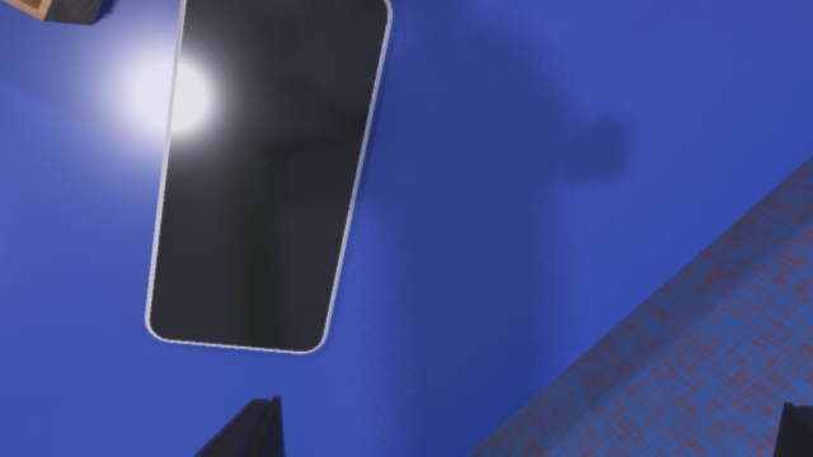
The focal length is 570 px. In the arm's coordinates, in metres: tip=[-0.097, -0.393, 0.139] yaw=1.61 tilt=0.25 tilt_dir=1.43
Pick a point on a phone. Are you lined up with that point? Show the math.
Phone: pixel (262, 168)
Where the gripper would land: (378, 202)
Error right in the image ~ -0.049 m
Error up in the image ~ 0.020 m
Image right, in the arm's axes = (cos(yaw), sin(yaw)) = (cos(1.61), sin(1.61)) = (-0.039, 0.999)
Image up, in the arm's axes = (-sin(yaw), cos(yaw)) = (-0.999, -0.039)
Move = error right * image right + error up * image up = -0.049 * (-0.039, 0.999) + 0.020 * (-0.999, -0.039) = (-0.018, -0.050) m
Goal = tip + move = (-0.097, -0.393) + (-0.018, -0.050) = (-0.115, -0.443) m
Distance to move = sqrt((-0.018)**2 + (-0.050)**2) = 0.053 m
Lined up (within 0.02 m)? 0.053 >= 0.02, so no
